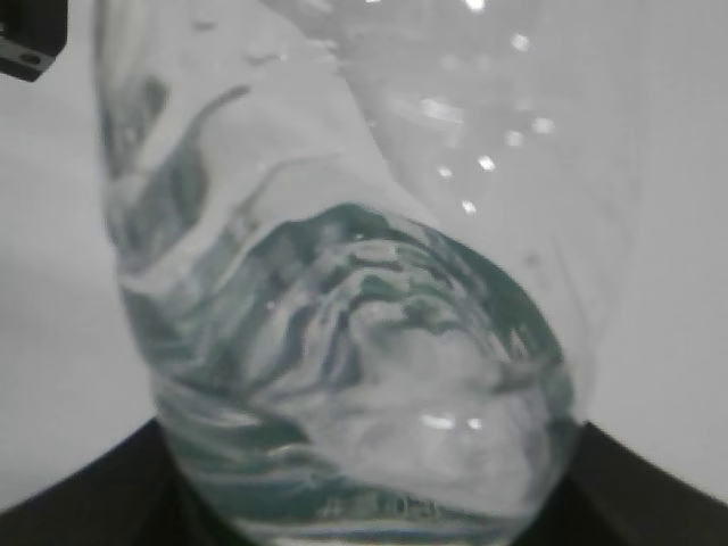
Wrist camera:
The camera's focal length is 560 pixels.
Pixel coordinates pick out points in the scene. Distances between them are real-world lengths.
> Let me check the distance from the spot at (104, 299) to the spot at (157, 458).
19.6 cm
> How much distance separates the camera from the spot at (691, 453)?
39.3 cm
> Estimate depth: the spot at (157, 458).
7.6 cm
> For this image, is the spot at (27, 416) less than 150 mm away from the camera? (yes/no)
no
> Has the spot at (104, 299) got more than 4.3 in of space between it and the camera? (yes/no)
yes
